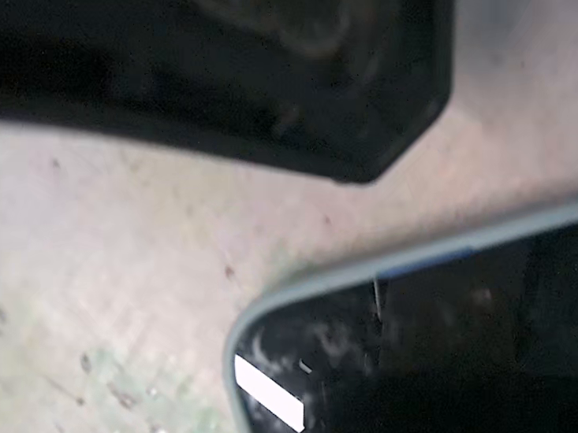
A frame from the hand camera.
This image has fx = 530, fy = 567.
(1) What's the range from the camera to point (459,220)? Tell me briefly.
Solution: The depth is 0.089 m.
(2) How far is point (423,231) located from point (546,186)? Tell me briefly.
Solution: Roughly 0.022 m.
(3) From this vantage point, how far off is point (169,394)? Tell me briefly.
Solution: I'd estimate 0.102 m.
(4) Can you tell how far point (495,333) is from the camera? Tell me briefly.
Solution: Depth: 0.086 m.
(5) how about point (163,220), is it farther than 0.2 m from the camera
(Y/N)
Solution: N
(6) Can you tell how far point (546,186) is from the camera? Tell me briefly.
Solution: Close to 0.085 m.
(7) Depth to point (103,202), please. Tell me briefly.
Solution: It's 0.103 m away.
